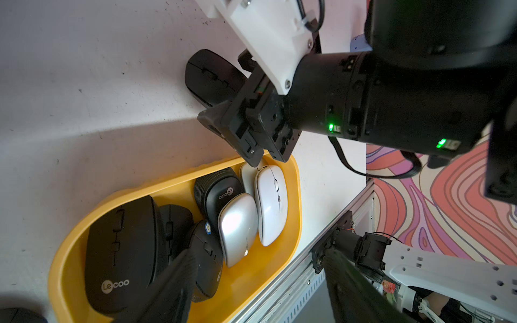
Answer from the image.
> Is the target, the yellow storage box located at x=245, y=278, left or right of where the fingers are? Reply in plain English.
It's left for the yellow storage box.
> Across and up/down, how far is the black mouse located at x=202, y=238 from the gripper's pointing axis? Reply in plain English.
Go 2.4 inches left and 2.7 inches down.
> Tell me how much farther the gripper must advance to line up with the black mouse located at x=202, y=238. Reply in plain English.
Approx. 2.9 inches.
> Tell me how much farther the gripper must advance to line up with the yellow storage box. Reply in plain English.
3.3 inches.
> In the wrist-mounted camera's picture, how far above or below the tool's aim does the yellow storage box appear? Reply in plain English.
The yellow storage box is 6.0 inches down.
